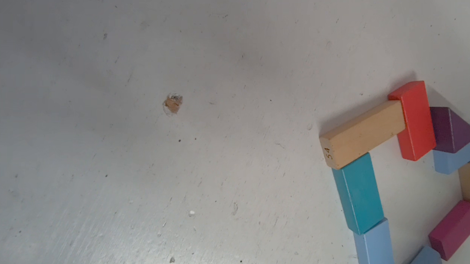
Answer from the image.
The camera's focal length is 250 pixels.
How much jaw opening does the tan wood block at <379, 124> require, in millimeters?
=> Approximately 28 millimeters.
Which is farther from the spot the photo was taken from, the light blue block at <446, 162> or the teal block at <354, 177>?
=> The light blue block.
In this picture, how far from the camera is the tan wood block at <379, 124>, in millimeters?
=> Approximately 208 millimeters.
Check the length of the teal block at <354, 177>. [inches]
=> Approximately 2.4 inches.
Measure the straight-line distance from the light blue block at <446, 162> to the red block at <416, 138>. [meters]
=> Approximately 0.056 meters.
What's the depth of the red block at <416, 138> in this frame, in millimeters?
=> Approximately 228 millimeters.
